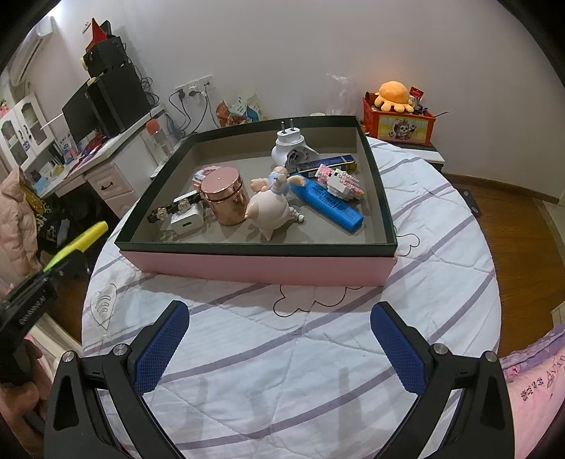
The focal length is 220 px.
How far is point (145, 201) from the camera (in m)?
0.248
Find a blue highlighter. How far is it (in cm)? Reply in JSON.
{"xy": [334, 208], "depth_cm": 22.2}
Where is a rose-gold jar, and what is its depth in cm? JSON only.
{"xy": [222, 188], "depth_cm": 21.2}
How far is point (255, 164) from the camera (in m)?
0.322
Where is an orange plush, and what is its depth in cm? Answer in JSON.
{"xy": [393, 93], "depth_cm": 69.1}
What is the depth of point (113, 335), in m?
0.188
